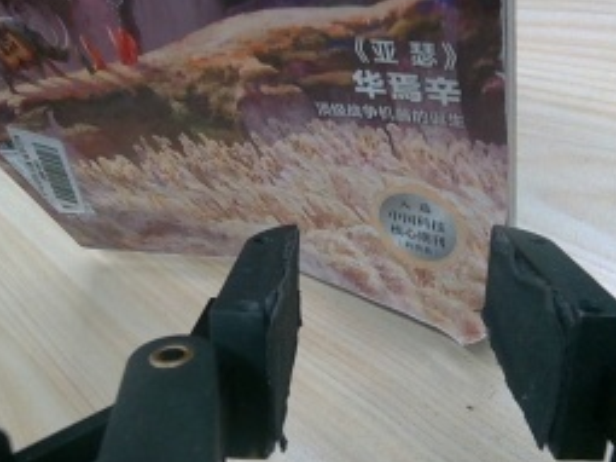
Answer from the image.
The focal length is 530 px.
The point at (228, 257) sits 8.8 inches from the camera.
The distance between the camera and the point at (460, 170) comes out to 4.8 inches.
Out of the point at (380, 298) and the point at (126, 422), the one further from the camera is the point at (380, 298).
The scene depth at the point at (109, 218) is 8.7 inches.
